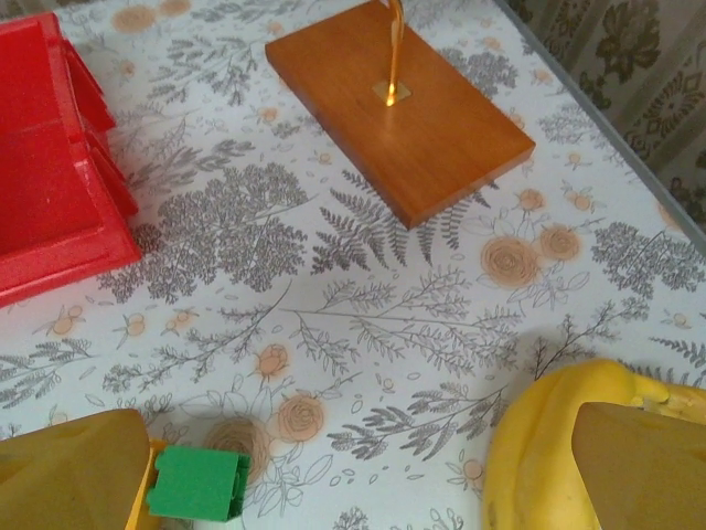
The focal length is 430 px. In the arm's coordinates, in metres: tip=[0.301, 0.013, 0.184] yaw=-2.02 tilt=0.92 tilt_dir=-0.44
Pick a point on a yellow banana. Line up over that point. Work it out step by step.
Yellow banana: at (557, 454)
Where the gripper would land: (362, 465)
Error right in the image ≈ 0.089 m
Error up in the image ≈ 0.001 m
Image right, in the arm's axes = (cos(yaw), sin(yaw)) = (cos(-2.02), sin(-2.02)) = (-0.434, -0.901)
Image up, in the arm's axes = (-sin(yaw), cos(yaw)) = (0.901, -0.434)
Move = error right × image right + error up × image up = 0.089 × (-0.434, -0.901) + 0.001 × (0.901, -0.434) = (-0.038, -0.081) m
Goal = tip + move = (0.301, 0.013) + (-0.038, -0.081) = (0.263, -0.068) m
Length of the move = √((-0.038)² + (-0.081)²) = 0.089 m
Lined up before moving (within 0.02 m)? 0.089 ≥ 0.02, so no
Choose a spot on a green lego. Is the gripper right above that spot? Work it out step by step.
Green lego: at (196, 485)
Where the gripper would land: (362, 465)
Error right in the image ≈ -0.082 m
Error up in the image ≈ -0.010 m
Image right, in the arm's axes = (cos(yaw), sin(yaw)) = (cos(-2.02), sin(-2.02)) = (-0.434, -0.901)
Image up, in the arm's axes = (-sin(yaw), cos(yaw)) = (0.901, -0.434)
Move = error right × image right + error up × image up = -0.082 × (-0.434, -0.901) + (-0.010) × (0.901, -0.434) = (0.027, 0.078) m
Goal = tip + move = (0.301, 0.013) + (0.027, 0.078) = (0.328, 0.091) m
Length of the move = √(0.027² + 0.078²) = 0.083 m
Lined up (within 0.02 m)? 0.083 ≥ 0.02, so no
